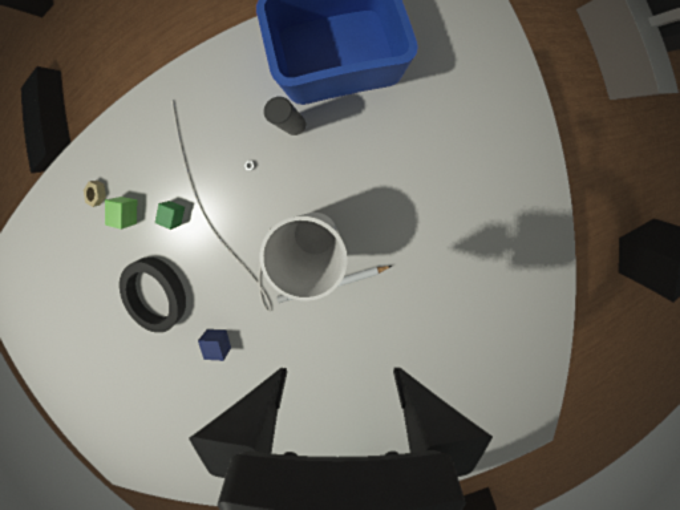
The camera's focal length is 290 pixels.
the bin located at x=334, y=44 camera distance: 25.2 centimeters
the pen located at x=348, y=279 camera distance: 32.1 centimeters
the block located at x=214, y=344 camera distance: 32.7 centimeters
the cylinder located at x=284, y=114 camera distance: 20.6 centimeters
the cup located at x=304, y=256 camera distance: 30.6 centimeters
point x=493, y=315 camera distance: 34.2 centimeters
